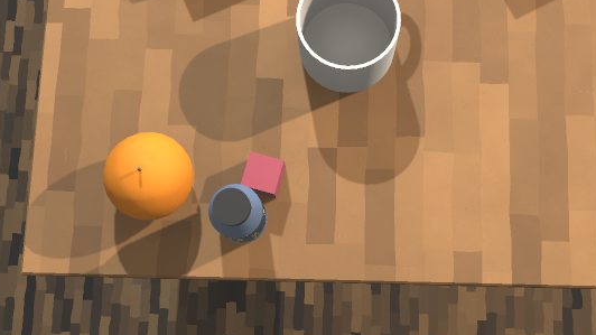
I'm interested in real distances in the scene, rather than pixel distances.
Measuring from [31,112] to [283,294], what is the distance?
1.917 feet

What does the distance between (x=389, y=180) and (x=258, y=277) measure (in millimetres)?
147

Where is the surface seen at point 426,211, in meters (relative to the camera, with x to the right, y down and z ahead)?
(0.117, 0.040, 0.796)

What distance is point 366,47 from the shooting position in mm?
819

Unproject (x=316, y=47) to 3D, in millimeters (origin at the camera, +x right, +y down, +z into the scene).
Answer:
(17, -113, 820)

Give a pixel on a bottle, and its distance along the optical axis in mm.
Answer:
[238, 213], 706 mm

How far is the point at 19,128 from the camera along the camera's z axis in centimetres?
166.8

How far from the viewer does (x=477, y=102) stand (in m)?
0.810

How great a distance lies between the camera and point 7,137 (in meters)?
1.666

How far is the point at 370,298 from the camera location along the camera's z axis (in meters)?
1.593

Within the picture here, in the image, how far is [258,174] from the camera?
0.776 meters

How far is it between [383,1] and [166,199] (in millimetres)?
259

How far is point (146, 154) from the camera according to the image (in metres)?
0.744

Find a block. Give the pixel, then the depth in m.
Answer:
[263, 174], 0.776 m

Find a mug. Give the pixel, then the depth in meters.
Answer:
(350, 27), 0.822 meters

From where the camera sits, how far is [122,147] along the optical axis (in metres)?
0.753
